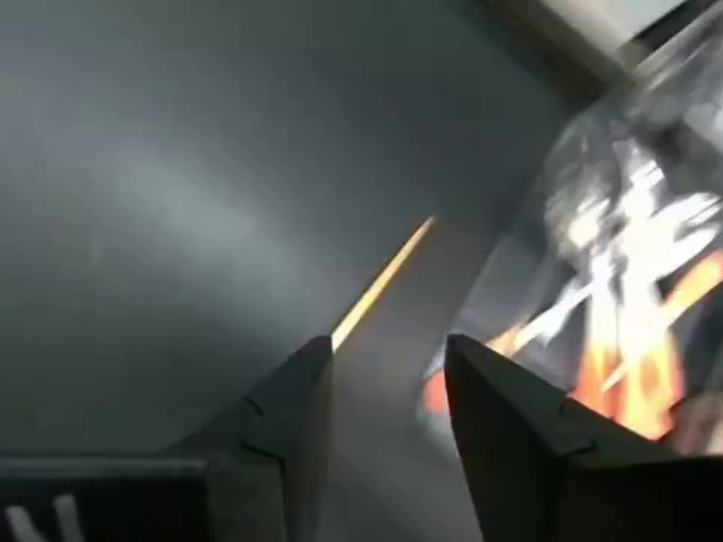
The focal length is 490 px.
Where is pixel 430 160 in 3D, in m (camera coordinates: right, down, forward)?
(0.041, -0.067, 0.299)

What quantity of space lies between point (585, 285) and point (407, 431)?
5.38 inches

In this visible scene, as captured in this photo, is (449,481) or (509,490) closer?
(509,490)

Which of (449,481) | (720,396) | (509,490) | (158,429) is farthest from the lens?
(720,396)

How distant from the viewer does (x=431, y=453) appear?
0.905 feet

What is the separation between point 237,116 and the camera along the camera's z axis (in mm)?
271

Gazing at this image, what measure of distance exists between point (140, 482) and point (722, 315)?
380 millimetres

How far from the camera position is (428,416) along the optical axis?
0.909 feet

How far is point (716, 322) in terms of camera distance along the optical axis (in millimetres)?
320

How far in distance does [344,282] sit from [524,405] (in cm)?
20.7

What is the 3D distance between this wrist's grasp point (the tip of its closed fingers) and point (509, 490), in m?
0.042

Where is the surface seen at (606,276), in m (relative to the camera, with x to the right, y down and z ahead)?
(0.147, 0.003, 0.299)

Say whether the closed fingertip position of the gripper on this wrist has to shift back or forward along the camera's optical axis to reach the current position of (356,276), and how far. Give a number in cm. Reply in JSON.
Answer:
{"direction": "forward", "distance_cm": 16.8}

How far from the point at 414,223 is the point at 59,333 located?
197 mm

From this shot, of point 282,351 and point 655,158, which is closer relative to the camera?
point 282,351

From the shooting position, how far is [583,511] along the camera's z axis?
5.5cm

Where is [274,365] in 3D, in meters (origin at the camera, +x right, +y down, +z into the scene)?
(-0.046, 0.050, 0.260)

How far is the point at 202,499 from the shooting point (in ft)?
0.119

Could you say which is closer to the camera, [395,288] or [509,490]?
[509,490]

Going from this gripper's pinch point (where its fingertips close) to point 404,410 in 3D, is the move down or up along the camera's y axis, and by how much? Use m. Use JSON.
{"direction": "down", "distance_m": 0.059}

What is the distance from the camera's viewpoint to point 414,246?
290 millimetres

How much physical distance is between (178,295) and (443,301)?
148 millimetres

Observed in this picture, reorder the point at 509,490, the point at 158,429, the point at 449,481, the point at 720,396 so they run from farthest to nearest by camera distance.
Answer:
the point at 720,396
the point at 449,481
the point at 158,429
the point at 509,490

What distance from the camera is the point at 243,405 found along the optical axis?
0.235 feet

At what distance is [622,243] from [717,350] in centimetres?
9.8

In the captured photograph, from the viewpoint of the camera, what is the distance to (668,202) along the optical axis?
0.304m

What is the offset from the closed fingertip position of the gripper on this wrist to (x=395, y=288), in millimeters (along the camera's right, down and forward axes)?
(13, -9, 174)
